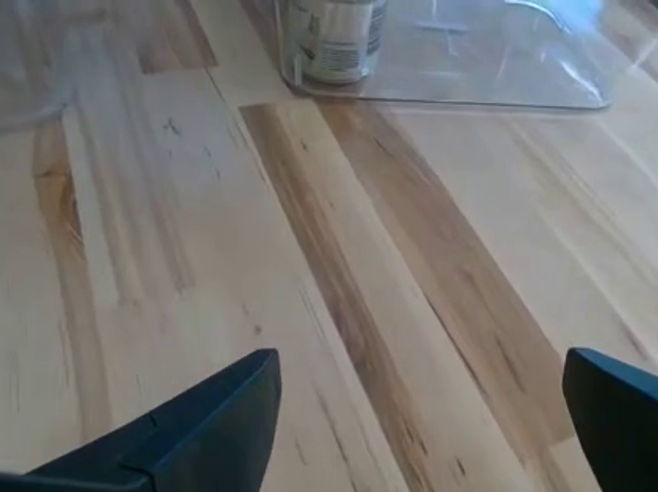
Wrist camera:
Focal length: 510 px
How far are the fingers' ends from the white can at column 335, row 25? Report lengths in mm. 236mm
